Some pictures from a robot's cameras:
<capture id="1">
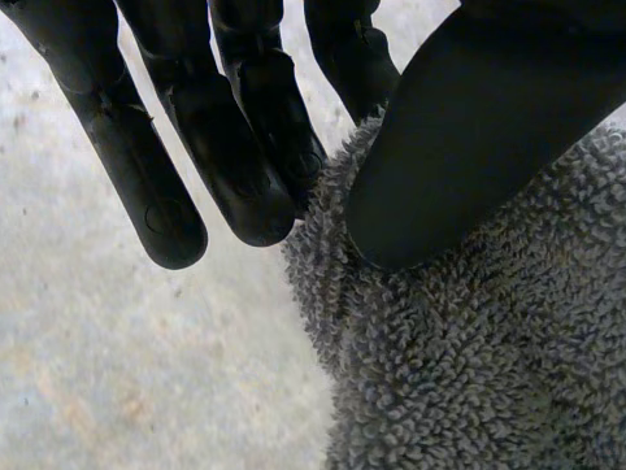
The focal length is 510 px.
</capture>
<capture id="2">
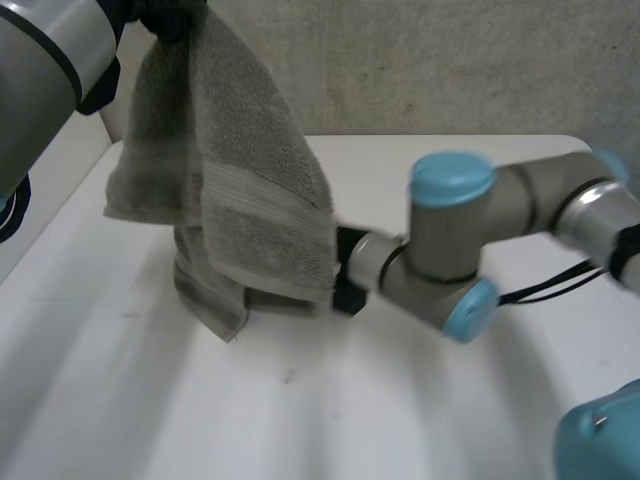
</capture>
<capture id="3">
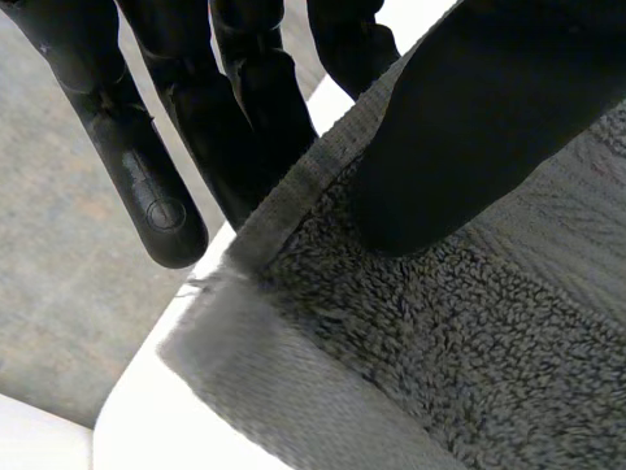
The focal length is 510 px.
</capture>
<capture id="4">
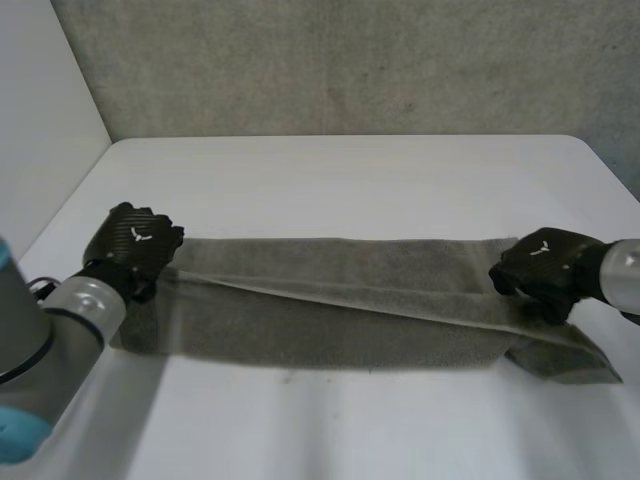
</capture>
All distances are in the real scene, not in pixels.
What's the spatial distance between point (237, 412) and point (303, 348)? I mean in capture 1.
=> 111 mm or so.
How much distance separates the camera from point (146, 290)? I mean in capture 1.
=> Maybe 616 mm.
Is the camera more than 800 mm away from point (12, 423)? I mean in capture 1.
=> no
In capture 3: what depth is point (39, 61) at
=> 593 mm, roughly.
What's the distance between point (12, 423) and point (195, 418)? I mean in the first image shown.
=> Somewhere around 197 mm.
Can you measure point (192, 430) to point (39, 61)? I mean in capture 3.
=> Estimated: 450 mm.
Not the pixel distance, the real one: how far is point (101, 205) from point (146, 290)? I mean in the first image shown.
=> They're about 117 mm apart.
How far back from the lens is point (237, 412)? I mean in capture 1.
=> The depth is 609 mm.
